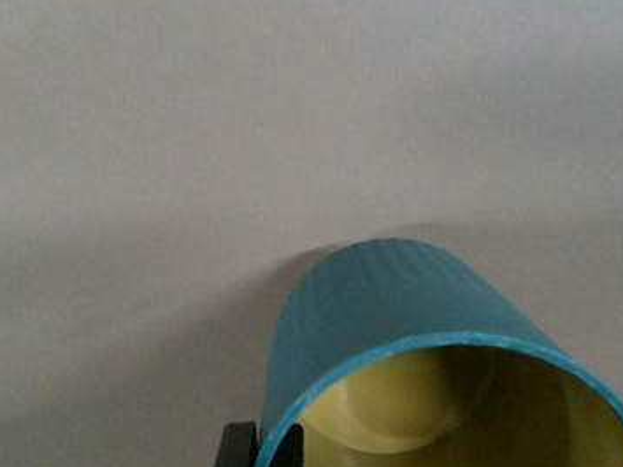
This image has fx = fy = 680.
A string stretched from the teal cup at pixel (446, 367) to the point at (511, 364) would measure 23 millimeters.
The point at (272, 466) is at a depth of 138 millimeters.
The teal cup at pixel (446, 367) is at a depth of 229 millimeters.
The point at (58, 109) sits 223 millimeters from the camera.
The actual distance between the point at (272, 466) and the point at (257, 71) is close to 132 millimeters.
